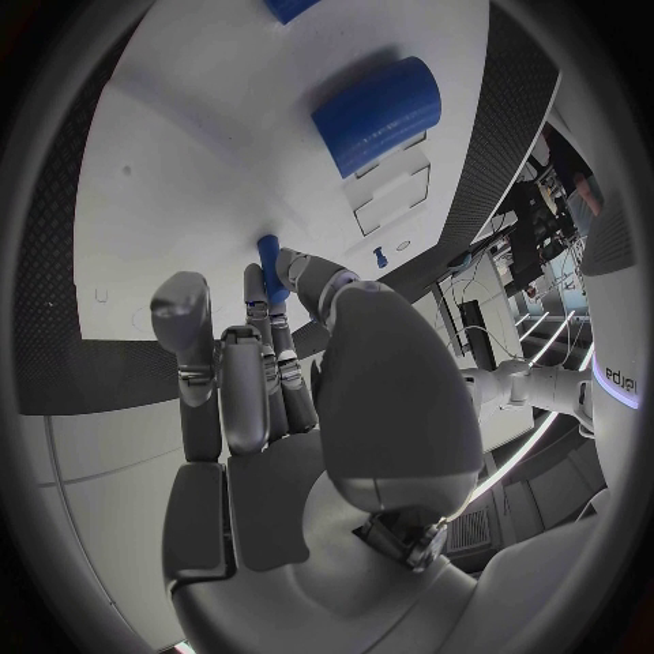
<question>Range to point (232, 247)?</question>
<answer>~124mm</answer>
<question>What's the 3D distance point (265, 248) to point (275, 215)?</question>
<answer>~21mm</answer>
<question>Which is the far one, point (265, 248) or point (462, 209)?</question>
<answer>point (462, 209)</answer>
